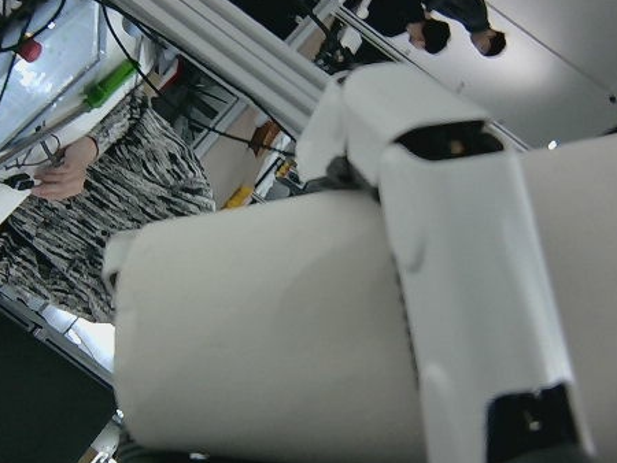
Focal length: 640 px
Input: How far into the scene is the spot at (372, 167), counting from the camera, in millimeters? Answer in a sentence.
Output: The depth of the spot at (372, 167) is 95 mm.
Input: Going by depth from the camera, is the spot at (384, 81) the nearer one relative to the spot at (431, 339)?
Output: no
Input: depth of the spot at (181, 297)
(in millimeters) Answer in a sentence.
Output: The spot at (181, 297) lies at roughly 105 mm from the camera.
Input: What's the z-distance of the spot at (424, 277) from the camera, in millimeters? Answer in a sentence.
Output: The spot at (424, 277) appears at a camera distance of 84 mm.
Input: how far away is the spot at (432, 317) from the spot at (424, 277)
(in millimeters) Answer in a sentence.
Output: The Euclidean distance from the spot at (424, 277) to the spot at (432, 317) measures 5 mm.
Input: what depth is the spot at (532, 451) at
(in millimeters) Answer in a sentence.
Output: From the viewpoint of this photo, the spot at (532, 451) is 74 mm away.
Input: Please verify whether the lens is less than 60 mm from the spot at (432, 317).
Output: no
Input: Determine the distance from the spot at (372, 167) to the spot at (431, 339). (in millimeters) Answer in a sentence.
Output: The 3D distance between the spot at (372, 167) and the spot at (431, 339) comes to 27 mm.
